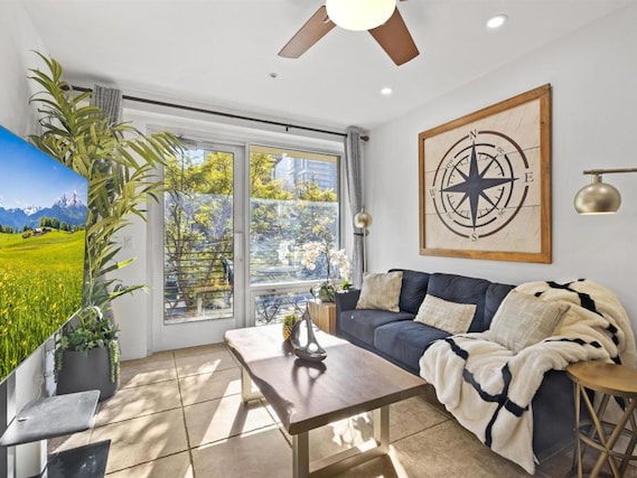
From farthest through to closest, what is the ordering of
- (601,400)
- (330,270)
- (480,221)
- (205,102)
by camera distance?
(330,270) → (205,102) → (480,221) → (601,400)

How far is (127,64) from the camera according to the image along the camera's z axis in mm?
2790

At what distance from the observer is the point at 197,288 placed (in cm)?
382

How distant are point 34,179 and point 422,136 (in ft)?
10.6

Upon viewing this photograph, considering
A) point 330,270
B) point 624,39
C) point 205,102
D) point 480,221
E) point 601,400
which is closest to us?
point 601,400

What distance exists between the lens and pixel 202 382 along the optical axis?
9.36ft

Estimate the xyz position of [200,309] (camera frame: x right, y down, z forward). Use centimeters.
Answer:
(-132, 79, 384)

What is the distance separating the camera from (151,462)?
186cm

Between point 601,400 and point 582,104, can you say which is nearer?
point 601,400

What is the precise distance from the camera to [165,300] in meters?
3.68

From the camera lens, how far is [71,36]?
2408 millimetres

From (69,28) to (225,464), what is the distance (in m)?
2.91

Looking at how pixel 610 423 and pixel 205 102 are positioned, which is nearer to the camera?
pixel 610 423

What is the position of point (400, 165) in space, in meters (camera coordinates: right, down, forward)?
(0.96, -0.86, 3.93)

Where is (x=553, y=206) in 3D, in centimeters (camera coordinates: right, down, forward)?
(172, -24, 243)

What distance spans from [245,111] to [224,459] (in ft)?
10.6

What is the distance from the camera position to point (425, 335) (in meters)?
2.54

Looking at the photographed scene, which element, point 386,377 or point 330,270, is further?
point 330,270

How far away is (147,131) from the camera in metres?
3.56

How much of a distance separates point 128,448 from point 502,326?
7.84 ft

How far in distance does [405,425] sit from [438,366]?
45 cm

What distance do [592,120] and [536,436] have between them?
2.00 m

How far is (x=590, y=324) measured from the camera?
1868 mm
